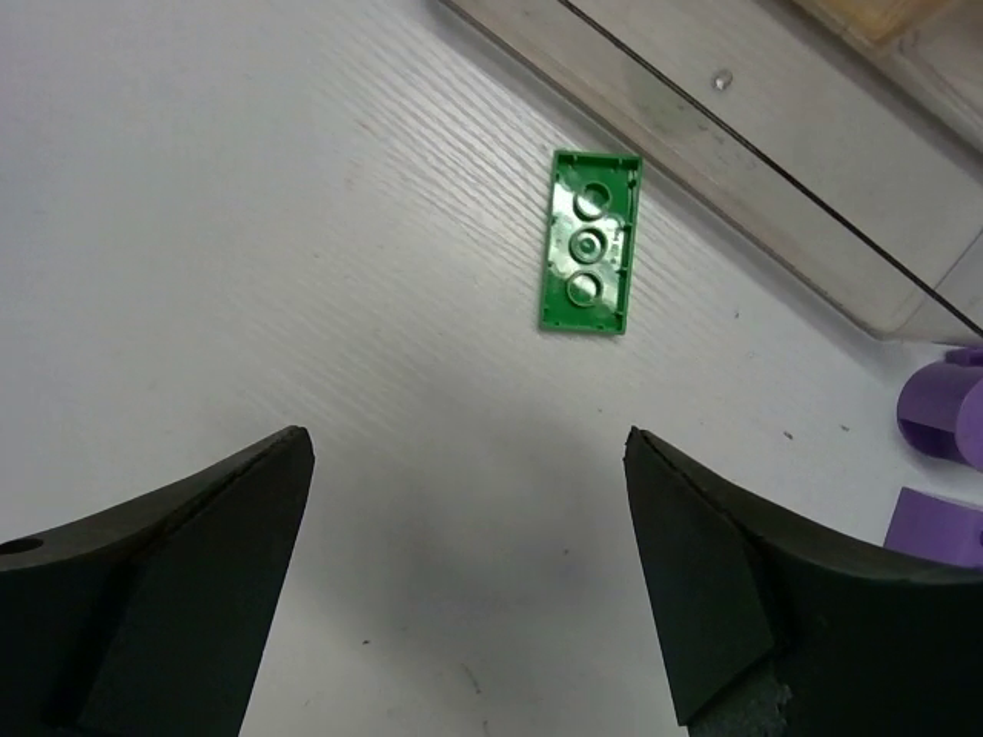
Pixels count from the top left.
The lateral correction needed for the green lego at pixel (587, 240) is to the right.
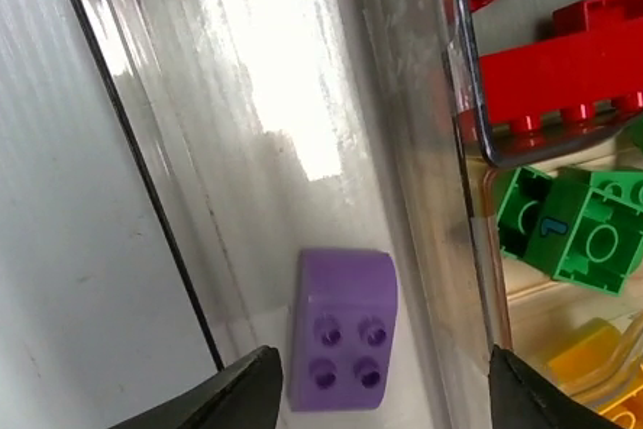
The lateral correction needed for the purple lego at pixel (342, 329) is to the left.
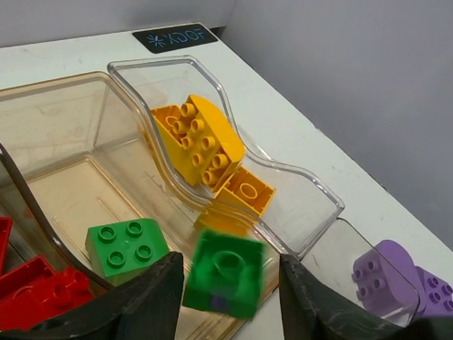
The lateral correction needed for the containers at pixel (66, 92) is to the left.
